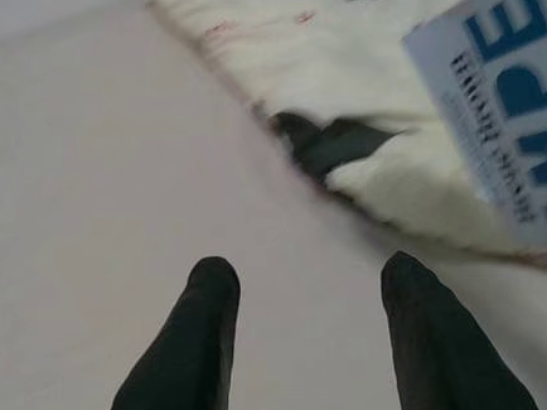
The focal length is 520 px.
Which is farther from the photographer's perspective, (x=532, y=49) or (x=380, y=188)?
(x=380, y=188)

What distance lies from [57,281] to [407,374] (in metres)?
0.455

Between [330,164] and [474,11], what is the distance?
24.4 centimetres

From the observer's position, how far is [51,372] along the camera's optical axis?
1.373ft

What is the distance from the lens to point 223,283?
94 mm

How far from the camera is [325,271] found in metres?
0.452

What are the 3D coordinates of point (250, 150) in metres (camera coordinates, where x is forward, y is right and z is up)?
(0.564, -0.025, 0.059)

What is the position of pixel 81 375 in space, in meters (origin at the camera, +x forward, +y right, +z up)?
(0.415, -0.155, -0.137)

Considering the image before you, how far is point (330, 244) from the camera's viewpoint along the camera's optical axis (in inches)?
18.53

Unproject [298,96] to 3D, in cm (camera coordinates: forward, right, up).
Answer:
(53.7, 2.6, 11.3)

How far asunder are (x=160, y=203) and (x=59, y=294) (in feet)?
0.423

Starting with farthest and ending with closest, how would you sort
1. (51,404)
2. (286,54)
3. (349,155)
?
1. (286,54)
2. (349,155)
3. (51,404)

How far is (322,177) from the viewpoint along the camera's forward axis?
19.19 inches

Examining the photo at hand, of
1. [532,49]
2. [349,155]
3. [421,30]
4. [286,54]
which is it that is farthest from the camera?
[286,54]

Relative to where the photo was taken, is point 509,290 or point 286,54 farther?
point 286,54

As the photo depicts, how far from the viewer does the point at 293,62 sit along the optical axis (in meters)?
0.578

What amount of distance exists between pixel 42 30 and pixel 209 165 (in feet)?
1.503

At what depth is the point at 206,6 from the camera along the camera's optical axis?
27.66 inches

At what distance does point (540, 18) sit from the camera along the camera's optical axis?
9.07 inches

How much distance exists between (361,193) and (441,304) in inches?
14.82

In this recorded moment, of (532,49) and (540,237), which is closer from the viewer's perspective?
(532,49)

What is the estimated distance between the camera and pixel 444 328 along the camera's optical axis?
3.06 inches

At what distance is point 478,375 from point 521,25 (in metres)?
0.220
